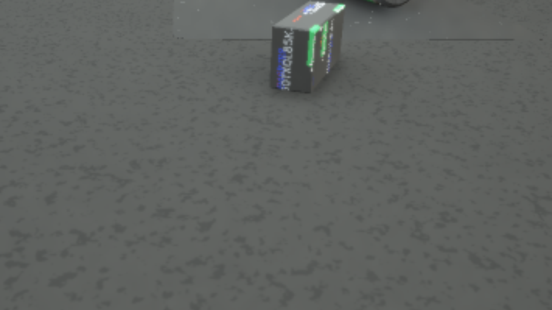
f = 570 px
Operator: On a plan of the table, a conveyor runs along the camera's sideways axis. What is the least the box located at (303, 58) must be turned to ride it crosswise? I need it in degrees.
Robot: ~17 deg.
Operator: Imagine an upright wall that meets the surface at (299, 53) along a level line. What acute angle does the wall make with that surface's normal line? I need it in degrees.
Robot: ~90 deg.
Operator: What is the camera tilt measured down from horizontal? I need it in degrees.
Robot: ~27 deg.
